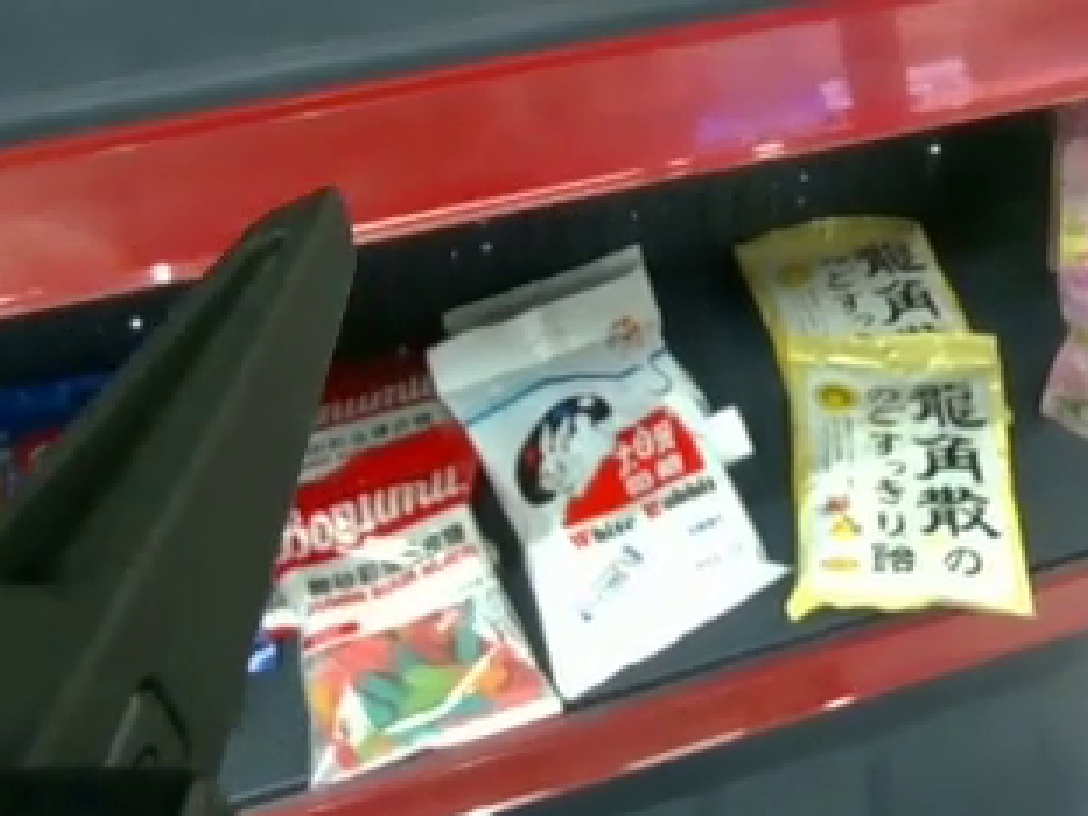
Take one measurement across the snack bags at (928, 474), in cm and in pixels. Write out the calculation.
Actual size ≈ 12.6 cm
Edges: (797, 477), (1014, 473)
Apparent size = √((1014 - 797)² + (477 - 473)²) = 217 px
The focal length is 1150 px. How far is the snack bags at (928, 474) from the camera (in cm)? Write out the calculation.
Depth = focal length · actual size / apparent size = 1150 · 12.6 / 217 = 66.8 cm
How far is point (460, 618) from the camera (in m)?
0.603
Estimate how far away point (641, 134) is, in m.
0.305
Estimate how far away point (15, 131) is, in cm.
27.3
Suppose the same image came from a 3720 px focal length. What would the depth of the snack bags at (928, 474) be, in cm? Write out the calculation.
Depth = focal length · actual size / apparent size = 3720 · 12.6 / 217 = 216.0 cm
